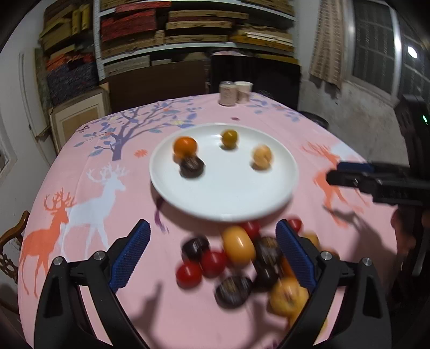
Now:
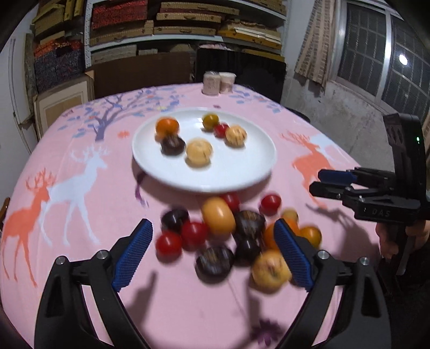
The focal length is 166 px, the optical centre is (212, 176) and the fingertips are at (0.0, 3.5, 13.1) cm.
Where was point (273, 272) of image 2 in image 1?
[290, 300]
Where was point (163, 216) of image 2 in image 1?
[184, 245]
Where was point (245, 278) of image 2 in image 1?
[263, 307]
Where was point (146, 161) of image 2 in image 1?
[165, 185]
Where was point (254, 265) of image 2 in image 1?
[271, 293]
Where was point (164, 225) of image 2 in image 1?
[184, 254]
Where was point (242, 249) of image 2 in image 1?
[261, 277]
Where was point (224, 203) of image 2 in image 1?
[244, 231]
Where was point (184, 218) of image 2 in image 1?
[204, 248]
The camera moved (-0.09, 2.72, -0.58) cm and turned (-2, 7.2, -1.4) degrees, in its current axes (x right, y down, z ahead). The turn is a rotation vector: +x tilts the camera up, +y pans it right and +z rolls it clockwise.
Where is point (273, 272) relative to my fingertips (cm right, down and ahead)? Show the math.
Same point in image 1: (290, 300)
Lens distortion: too large to triangulate
Depth ≈ 13.1 cm
Right of the camera ≈ 5.9 cm
Down from the camera ≈ 9.1 cm
From the fingertips = (right, down, depth) - fingertips = (5.9, 9.1, 13.1) - (0.0, 3.5, 13.1) = (5.9, 5.6, 0.0) cm
Between the fingers? no
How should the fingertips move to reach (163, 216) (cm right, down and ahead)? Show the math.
Same point in image 1: (184, 245)
Lens distortion: too large to triangulate
Depth ≈ 17.9 cm
Right of the camera ≈ -5.6 cm
Down from the camera ≈ 4.5 cm
From the fingertips = (right, down, depth) - fingertips = (-5.6, 4.5, 17.9) - (0.0, 3.5, 13.1) = (-5.6, 1.0, 4.8) cm
Between the fingers? no
